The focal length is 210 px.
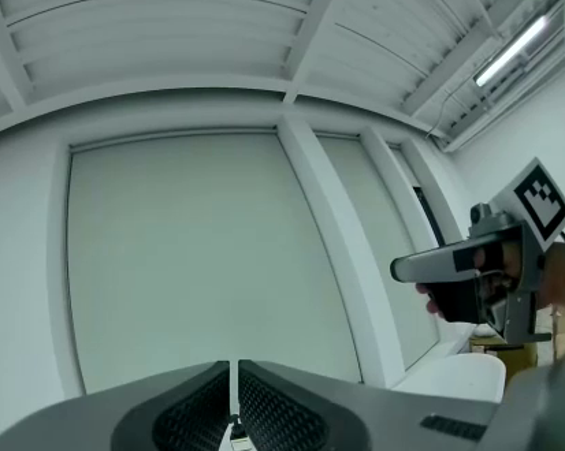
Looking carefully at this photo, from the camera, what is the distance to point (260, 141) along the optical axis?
1.578 m

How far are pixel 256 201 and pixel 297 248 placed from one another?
1.269 ft

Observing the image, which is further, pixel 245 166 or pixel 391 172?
pixel 391 172

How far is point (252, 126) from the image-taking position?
1564mm

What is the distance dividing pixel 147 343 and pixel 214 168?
109.5cm

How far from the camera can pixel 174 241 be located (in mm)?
973

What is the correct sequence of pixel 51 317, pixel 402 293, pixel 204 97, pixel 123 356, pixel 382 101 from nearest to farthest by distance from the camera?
pixel 51 317
pixel 123 356
pixel 204 97
pixel 402 293
pixel 382 101

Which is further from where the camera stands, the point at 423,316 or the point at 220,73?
the point at 423,316

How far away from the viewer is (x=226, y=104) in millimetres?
1347

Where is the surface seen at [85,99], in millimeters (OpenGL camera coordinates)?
(-1083, 832, -814)

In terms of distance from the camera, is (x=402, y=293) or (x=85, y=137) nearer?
(x=85, y=137)

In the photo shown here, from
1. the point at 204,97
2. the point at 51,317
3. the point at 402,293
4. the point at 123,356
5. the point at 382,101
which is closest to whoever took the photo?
the point at 51,317

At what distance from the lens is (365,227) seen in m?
1.638

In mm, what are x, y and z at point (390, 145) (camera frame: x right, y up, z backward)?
(1368, 1020, -2560)

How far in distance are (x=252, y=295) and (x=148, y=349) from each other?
58.8 cm

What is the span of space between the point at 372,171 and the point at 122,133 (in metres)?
2.117

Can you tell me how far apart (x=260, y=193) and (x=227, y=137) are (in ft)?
1.709

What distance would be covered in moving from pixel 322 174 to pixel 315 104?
82.0 cm

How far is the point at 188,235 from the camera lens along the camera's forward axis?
3.345 ft

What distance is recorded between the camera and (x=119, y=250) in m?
0.824

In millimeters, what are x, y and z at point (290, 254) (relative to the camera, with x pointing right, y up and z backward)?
(52, -175, -1248)

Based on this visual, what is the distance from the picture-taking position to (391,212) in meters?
1.899

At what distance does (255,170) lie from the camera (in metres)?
1.422
